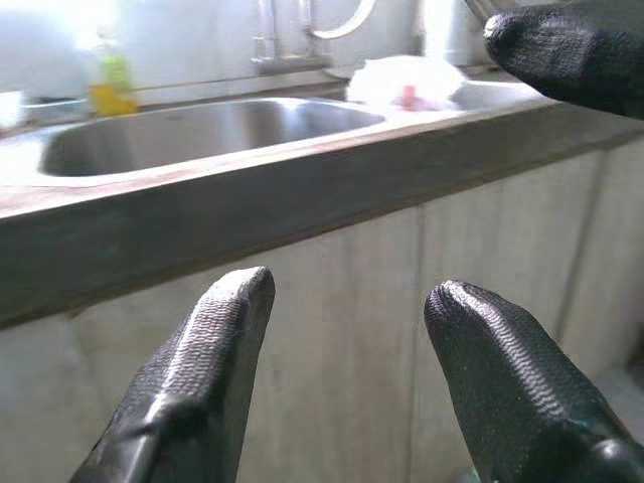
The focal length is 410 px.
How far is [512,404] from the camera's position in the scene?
0.215ft

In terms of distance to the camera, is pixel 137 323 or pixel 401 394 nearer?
pixel 137 323

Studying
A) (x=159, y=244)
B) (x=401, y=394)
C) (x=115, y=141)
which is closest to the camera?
(x=159, y=244)

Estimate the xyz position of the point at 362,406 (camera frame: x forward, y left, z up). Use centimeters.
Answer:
(57.7, -5.5, -23.2)

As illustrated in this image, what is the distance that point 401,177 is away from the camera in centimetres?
42.3

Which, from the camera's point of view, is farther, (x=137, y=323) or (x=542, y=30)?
(x=137, y=323)

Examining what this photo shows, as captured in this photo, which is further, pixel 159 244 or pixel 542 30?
pixel 159 244

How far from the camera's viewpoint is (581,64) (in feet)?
0.401

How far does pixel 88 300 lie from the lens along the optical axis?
0.325 metres

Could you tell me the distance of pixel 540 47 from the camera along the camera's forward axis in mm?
131

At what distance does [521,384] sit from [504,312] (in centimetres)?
1.8

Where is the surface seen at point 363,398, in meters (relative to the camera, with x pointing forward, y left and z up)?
(0.571, -0.056, -0.220)

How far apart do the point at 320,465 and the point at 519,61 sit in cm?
59.5

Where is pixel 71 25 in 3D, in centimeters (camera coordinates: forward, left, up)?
(67.5, 41.5, 35.6)

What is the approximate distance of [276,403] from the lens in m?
0.492

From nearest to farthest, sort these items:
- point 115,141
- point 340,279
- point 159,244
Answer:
1. point 159,244
2. point 340,279
3. point 115,141

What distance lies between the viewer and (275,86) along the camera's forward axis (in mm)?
882

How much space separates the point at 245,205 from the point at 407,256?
22.4cm

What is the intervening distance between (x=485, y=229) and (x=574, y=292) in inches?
14.09

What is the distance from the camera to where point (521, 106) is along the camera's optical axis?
49.1 cm

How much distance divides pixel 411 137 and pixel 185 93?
0.561 m

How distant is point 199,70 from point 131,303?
596mm

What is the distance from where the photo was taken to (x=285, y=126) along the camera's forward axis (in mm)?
779
